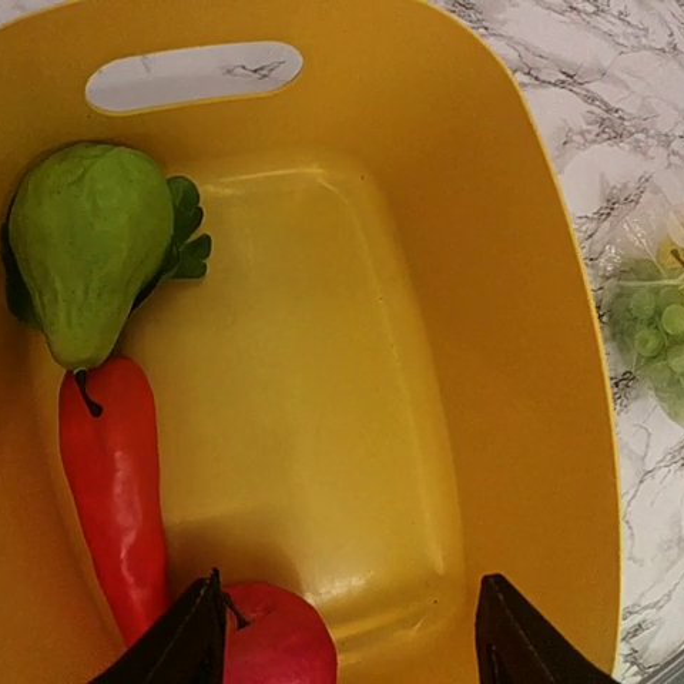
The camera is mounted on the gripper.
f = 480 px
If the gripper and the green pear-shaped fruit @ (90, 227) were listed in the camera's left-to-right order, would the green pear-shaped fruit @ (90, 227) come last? No
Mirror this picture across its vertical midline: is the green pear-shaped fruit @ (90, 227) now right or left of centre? Right
